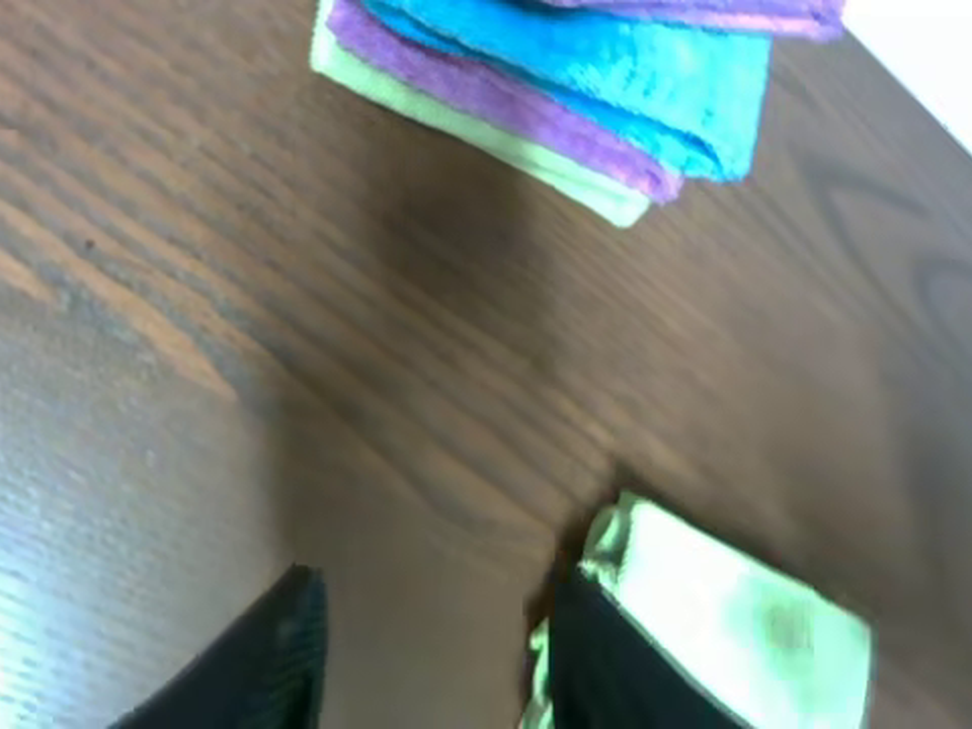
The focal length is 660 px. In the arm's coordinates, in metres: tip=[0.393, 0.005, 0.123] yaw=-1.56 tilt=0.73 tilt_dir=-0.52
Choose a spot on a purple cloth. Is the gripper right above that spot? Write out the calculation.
Purple cloth: at (472, 88)
Where the gripper would land: (261, 525)
Error right in the image: about 0.059 m
Error up in the image: about 0.149 m
Image right, in the arm's axes = (cos(yaw), sin(yaw)) = (cos(-1.56), sin(-1.56)) = (0.011, -1.000)
Image up, in the arm's axes = (-sin(yaw), cos(yaw)) = (1.000, 0.011)
Move = error right * image right + error up * image up = 0.059 * (0.011, -1.000) + 0.149 * (1.000, 0.011) = (0.150, -0.057) m
Goal = tip + move = (0.393, 0.005) + (0.150, -0.057) = (0.543, -0.052) m
Length of the move = sqrt(0.150^2 + (-0.057)^2) = 0.160 m
Lined up (within 0.02 m)? 0.160 >= 0.02, so no
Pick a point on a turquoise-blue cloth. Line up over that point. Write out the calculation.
Turquoise-blue cloth: at (665, 82)
Where the gripper would land: (261, 525)
Error right in the image: about 0.105 m
Error up in the image: about 0.141 m
Image right, in the arm's axes = (cos(yaw), sin(yaw)) = (cos(-1.56), sin(-1.56)) = (0.011, -1.000)
Image up, in the arm's axes = (-sin(yaw), cos(yaw)) = (1.000, 0.011)
Move = error right * image right + error up * image up = 0.105 * (0.011, -1.000) + 0.141 * (1.000, 0.011) = (0.142, -0.103) m
Goal = tip + move = (0.393, 0.005) + (0.142, -0.103) = (0.535, -0.098) m
Length of the move = sqrt(0.142^2 + (-0.103)^2) = 0.175 m
Already lined up (within 0.02 m)? 0.175 >= 0.02, so no
